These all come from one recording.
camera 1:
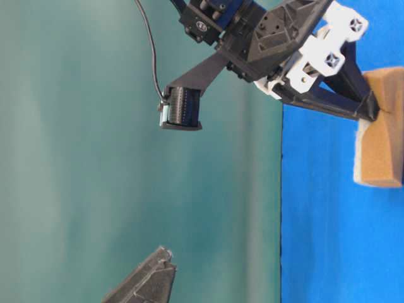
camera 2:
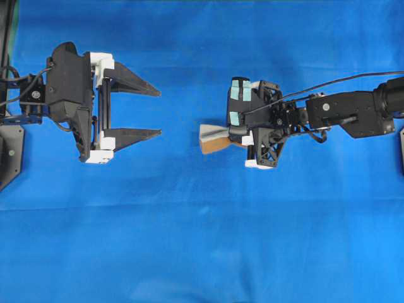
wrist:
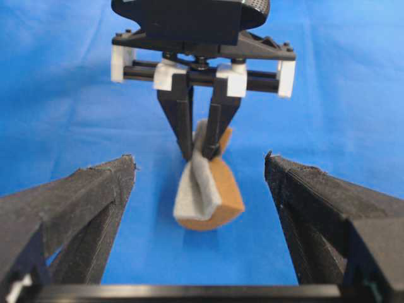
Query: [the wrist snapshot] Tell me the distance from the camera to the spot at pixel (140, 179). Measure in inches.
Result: roughly 15.1 inches
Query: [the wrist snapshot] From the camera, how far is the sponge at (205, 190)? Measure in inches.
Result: roughly 11.8 inches
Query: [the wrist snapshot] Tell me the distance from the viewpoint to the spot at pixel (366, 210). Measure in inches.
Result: roughly 3.8 inches
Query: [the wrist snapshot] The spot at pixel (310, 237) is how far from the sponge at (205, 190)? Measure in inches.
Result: roughly 6.7 inches
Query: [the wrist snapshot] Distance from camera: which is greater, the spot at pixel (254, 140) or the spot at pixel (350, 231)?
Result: the spot at pixel (254, 140)
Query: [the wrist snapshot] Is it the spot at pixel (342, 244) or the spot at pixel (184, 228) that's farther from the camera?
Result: the spot at pixel (184, 228)
